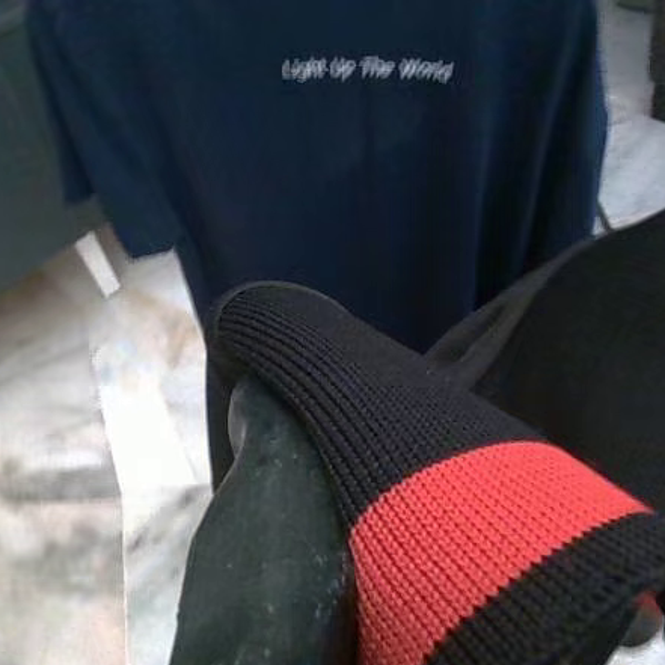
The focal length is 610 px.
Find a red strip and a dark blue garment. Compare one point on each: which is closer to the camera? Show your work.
Red strip: pixel (465, 527), depth ≈ 6.3 cm
Dark blue garment: pixel (263, 116), depth ≈ 46.3 cm
Depths: 6.3 < 46.3
Closer to the camera: red strip
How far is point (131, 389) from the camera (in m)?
1.11
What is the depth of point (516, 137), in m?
0.45
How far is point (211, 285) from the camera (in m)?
0.63
